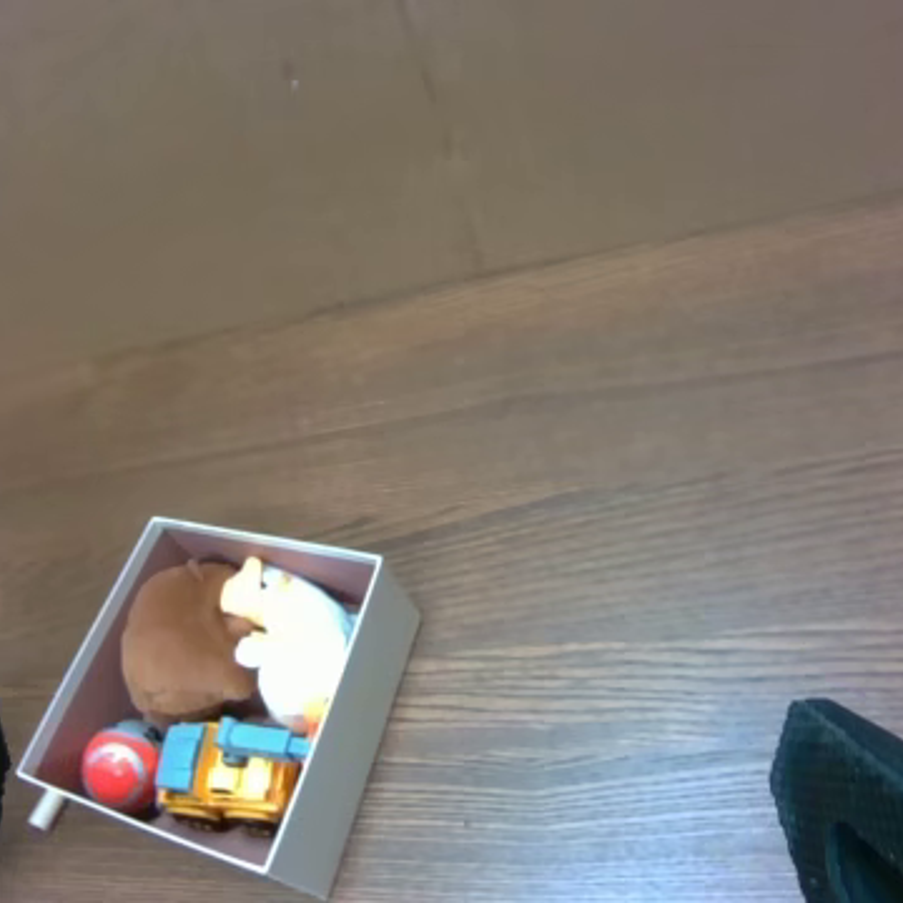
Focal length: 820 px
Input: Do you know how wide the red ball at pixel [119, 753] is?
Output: 4.6 cm
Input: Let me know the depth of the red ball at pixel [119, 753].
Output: 52.1 cm
